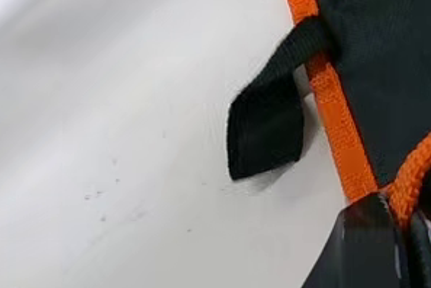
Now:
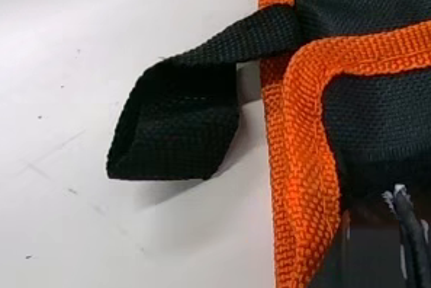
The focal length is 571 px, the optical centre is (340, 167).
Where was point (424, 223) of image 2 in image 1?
on the gripper
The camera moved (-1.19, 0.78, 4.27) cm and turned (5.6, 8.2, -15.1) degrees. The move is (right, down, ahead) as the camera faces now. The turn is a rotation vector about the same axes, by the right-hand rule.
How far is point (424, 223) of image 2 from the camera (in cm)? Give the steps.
Match in image 1: it moves with the camera, so can't triangulate
Depth by eye ≈ 8.0 cm
